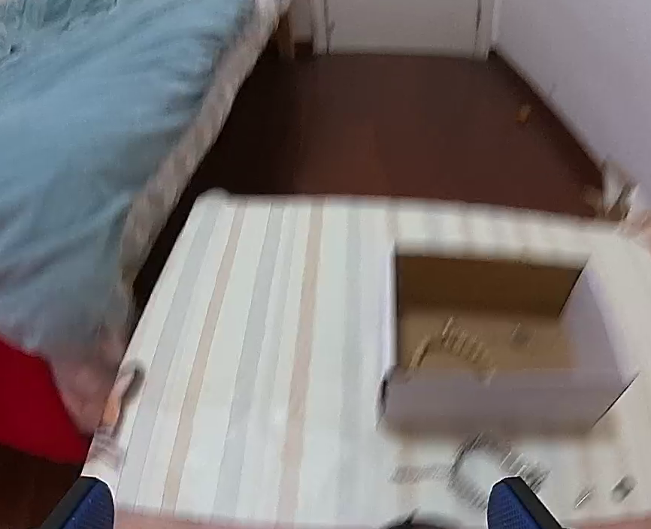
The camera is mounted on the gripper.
Find the bed and give the pixel. Return JSON.
=> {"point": [7, 150]}
Point to an open cardboard box, then give the depth in meters. Return JSON.
=> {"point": [501, 396], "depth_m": 0.281}
State how much farther from the camera the dark wood floor at (x=400, y=120) is than pixel (x=282, y=433). Report lengths in meters. Return JSON.
=> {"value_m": 1.335}
